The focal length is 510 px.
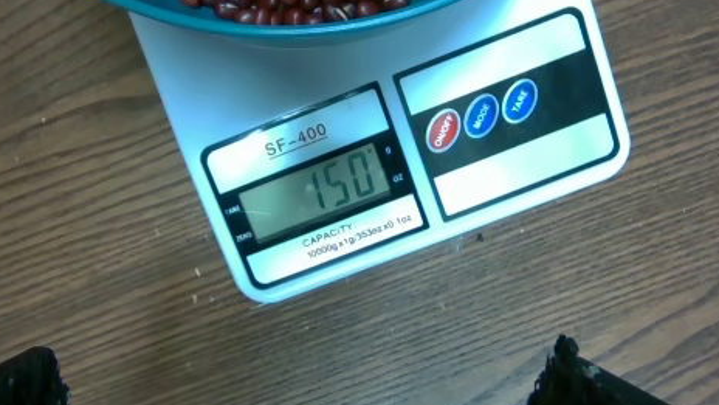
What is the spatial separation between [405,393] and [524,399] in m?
0.047

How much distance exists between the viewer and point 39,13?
190 millimetres

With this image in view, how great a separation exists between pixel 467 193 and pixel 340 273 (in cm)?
5.5

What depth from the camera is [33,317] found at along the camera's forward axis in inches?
7.61

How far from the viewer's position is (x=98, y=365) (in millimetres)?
196

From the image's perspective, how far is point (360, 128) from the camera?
17.9 cm

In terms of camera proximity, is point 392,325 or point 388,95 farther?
point 392,325

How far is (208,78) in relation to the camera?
173 mm

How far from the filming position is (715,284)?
8.24 inches

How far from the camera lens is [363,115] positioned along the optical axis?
0.179m

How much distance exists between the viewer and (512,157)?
187mm

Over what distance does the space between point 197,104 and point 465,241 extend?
0.375 ft

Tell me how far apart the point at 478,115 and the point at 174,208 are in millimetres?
121

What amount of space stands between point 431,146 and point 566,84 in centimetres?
5.2

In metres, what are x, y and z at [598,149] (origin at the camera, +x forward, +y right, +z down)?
(0.189, 0.085, -0.019)

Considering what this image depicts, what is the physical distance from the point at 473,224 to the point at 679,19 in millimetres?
115

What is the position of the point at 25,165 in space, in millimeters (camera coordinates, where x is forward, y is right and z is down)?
(191, -136, -15)

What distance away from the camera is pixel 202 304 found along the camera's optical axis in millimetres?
197

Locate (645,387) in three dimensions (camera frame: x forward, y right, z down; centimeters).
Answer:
(20.9, 11.2, 7.3)

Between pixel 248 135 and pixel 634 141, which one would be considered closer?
pixel 248 135
